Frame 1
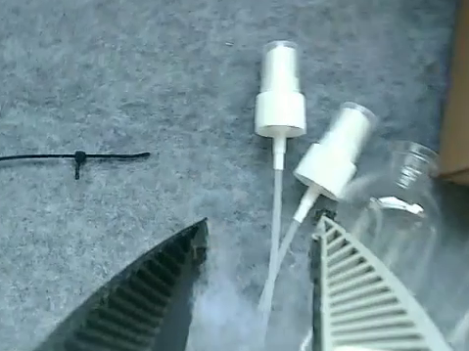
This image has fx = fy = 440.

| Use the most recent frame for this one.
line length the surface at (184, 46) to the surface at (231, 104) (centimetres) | 3.8 |
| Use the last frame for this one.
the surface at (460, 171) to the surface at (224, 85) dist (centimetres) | 11.0 |
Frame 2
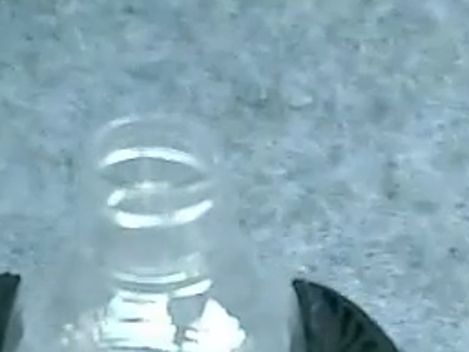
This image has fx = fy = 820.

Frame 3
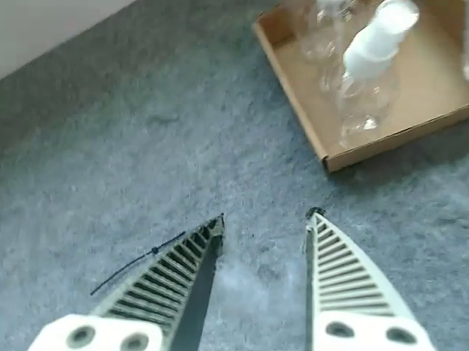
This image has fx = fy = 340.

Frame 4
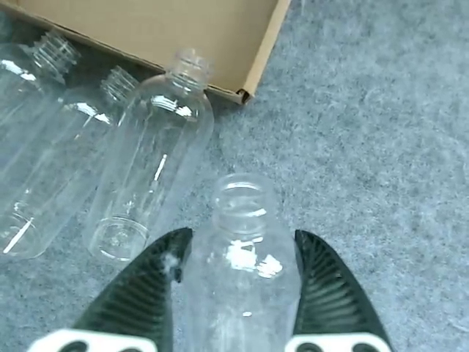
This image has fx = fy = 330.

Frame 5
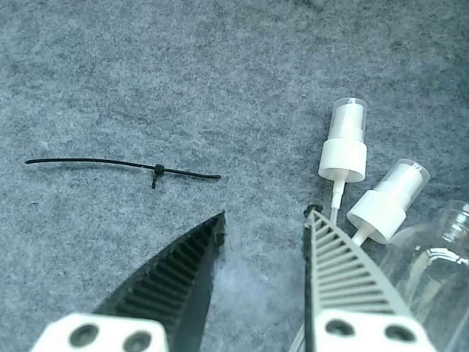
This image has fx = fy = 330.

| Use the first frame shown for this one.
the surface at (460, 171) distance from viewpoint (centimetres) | 18.2 |
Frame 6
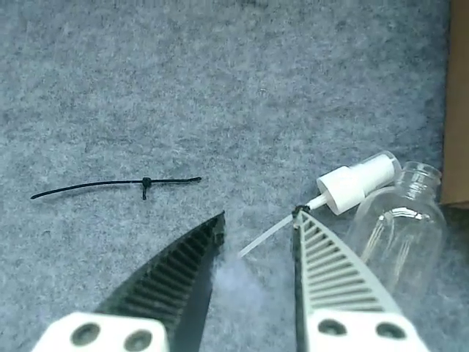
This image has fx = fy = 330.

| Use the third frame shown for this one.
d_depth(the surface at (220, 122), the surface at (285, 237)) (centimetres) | 5.1 |
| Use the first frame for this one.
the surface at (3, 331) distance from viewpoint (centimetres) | 20.8 |
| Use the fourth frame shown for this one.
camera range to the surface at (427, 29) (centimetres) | 19.5 |
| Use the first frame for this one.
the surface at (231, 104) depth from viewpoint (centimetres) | 21.5 |
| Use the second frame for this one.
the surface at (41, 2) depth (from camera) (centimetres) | 20.0 |
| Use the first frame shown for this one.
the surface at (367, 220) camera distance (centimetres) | 20.6 |
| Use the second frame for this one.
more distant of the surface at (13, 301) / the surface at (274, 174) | surface at (274, 174) |
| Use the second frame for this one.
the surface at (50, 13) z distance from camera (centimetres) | 20.1 |
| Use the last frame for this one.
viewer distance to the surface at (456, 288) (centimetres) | 17.6 |
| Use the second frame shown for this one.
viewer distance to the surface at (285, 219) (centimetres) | 21.9 |
